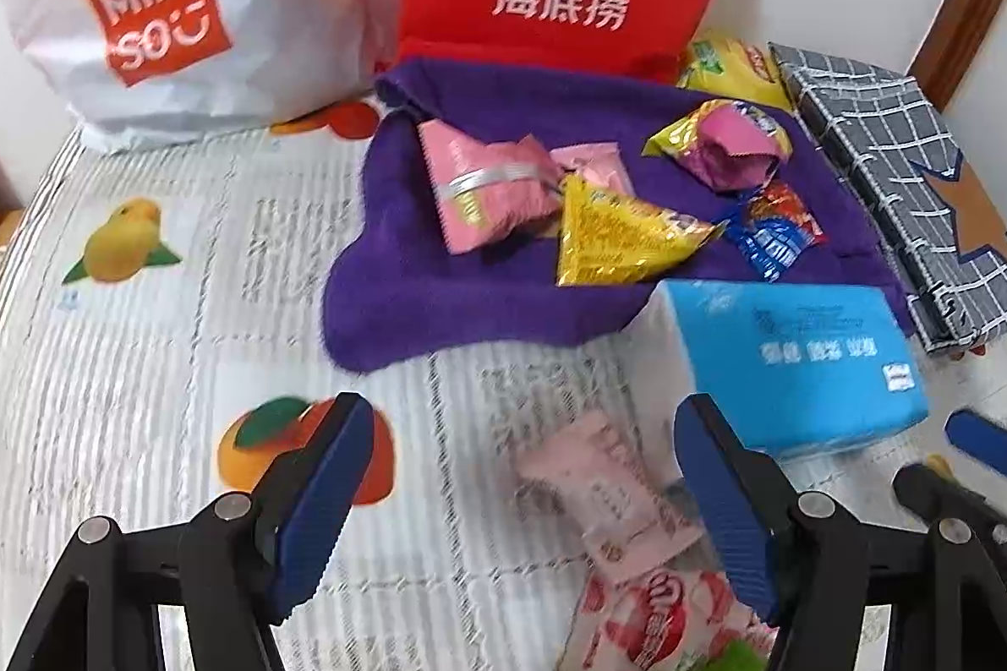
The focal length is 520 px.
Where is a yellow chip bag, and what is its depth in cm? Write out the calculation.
Position in the image: (612, 238)
Opposite edges: (561, 229), (706, 242)
Size in pixels = √((706 - 561)² + (242 - 229)²) = 146 px
Real size ≈ 7.7 cm
Distance from the camera = focal length × real size / size in pixels = 520 × 7.7 / 146 = 27.4 cm
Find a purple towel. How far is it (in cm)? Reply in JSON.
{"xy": [396, 295], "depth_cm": 22.6}
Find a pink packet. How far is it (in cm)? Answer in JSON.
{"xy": [636, 531], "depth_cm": 19.4}
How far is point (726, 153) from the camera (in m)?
0.322
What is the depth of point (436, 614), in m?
0.173
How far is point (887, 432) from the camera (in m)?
0.210
